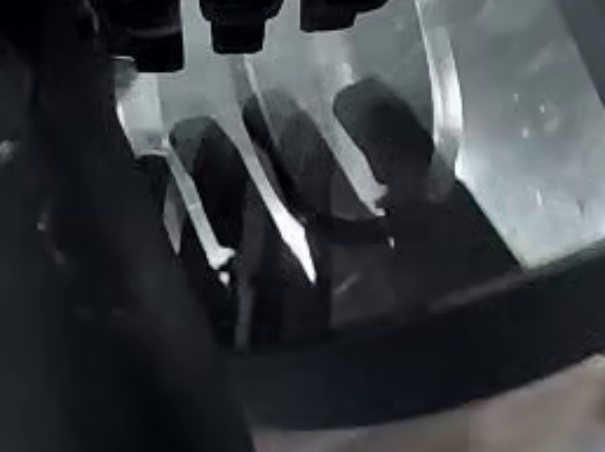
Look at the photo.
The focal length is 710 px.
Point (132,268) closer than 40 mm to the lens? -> no
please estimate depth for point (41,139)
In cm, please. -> approx. 5.8 cm
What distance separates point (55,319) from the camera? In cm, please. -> approx. 6.2 cm
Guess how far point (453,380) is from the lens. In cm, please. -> approx. 11.8 cm
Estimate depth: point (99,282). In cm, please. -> approx. 6.4 cm
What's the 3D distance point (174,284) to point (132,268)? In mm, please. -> approx. 8 mm
